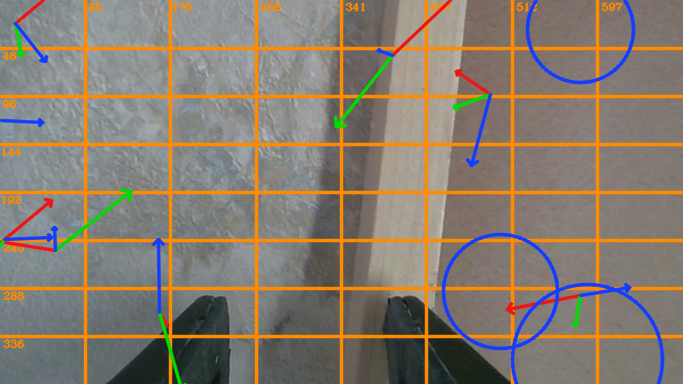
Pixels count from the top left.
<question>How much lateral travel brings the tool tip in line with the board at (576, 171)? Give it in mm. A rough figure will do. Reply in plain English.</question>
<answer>Centering the tool tip on the board at (576, 171) calls for a sideways translation of 63 millimetres right.</answer>
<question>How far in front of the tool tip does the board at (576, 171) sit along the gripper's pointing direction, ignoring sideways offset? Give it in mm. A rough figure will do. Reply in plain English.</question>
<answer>Ignoring sideways offset, the board at (576, 171) is ahead of the fingertips along the gripper's axis by 26 millimetres.</answer>
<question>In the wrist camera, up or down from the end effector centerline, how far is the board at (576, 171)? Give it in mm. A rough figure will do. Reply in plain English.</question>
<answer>The gripper-frame vertical offset from the gripper line to the board at (576, 171) comes out to 22 millimetres up.</answer>
